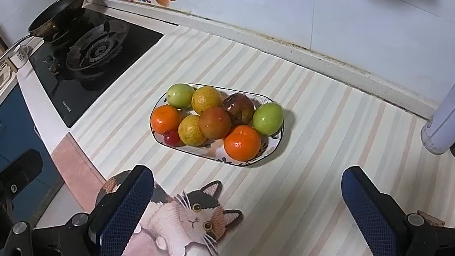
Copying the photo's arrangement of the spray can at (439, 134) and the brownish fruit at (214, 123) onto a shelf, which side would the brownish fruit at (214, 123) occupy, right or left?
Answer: Left.
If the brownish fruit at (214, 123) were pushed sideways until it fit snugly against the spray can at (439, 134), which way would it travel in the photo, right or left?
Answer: Right.
